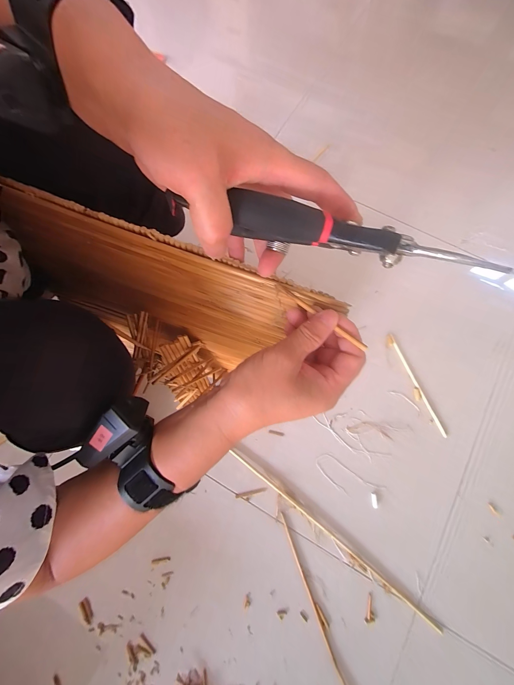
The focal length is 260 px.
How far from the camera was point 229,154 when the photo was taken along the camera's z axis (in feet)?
0.441

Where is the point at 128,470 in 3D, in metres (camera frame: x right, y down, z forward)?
(-0.106, 0.105, 0.215)

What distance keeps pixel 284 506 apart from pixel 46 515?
0.441 metres

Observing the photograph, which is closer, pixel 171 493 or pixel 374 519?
pixel 171 493

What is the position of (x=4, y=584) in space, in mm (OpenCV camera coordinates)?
(-183, 175, 189)

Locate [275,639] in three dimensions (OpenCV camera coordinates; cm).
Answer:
(3.4, 53.8, 47.4)

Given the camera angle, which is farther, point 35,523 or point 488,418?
point 488,418

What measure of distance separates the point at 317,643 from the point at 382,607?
0.136 meters

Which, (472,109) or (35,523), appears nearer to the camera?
(35,523)

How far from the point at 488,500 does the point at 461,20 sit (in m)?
2.110

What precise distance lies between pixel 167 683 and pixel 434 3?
2588 mm

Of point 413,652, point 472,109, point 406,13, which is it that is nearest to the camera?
point 413,652

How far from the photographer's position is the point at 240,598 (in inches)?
19.31

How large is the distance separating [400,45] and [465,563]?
2340 mm

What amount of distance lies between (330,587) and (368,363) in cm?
45.3

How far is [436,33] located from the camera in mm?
1364

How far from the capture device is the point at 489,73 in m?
1.413

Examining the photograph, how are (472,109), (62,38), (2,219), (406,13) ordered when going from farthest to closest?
(472,109) > (406,13) > (2,219) > (62,38)

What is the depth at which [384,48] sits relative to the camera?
1.512 metres

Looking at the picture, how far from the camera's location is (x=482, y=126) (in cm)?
160.4

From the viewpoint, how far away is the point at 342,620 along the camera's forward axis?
49.0cm

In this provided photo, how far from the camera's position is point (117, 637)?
50.8 centimetres

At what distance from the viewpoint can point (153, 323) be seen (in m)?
0.422
